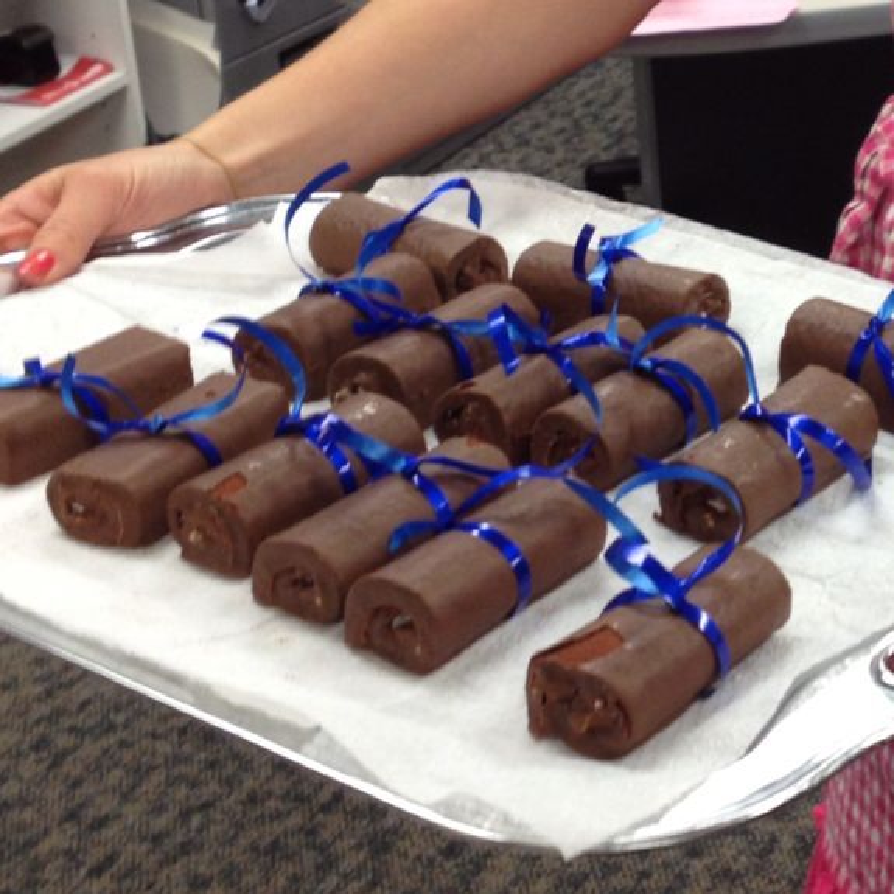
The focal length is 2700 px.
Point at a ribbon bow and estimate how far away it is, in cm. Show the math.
Pixel: (647, 563)
Edges: (627, 482), (725, 675)
Apparent size = √((725 - 627)² + (675 - 482)²) = 216 px
Actual size ≈ 6.4 cm
Depth = focal length × actual size / apparent size = 2700 × 6.4 / 216 = 80.0 cm
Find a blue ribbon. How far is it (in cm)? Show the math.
Pixel: (767, 417)
Edges: (667, 321), (866, 488)
Apparent size = √((866 - 667)² + (488 - 321)²) = 260 px
Actual size ≈ 8.3 cm
Depth = focal length × actual size / apparent size = 2700 × 8.3 / 260 = 86.2 cm
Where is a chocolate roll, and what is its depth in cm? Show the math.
Pixel: (470, 576)
Edges: (352, 644), (591, 510)
Apparent size = √((591 - 352)² + (644 - 510)²) = 274 px
Actual size ≈ 8.2 cm
Depth = focal length × actual size / apparent size = 2700 × 8.2 / 274 = 80.8 cm
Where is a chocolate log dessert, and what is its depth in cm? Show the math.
Pixel: (650, 660)
Edges: (532, 731), (784, 579)
Apparent size = √((784 - 532)² + (731 - 579)²) = 294 px
Actual size ≈ 8.3 cm
Depth = focal length × actual size / apparent size = 2700 × 8.3 / 294 = 76.2 cm
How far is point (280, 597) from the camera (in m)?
0.823
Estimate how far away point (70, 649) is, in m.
0.802
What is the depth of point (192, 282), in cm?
100.1
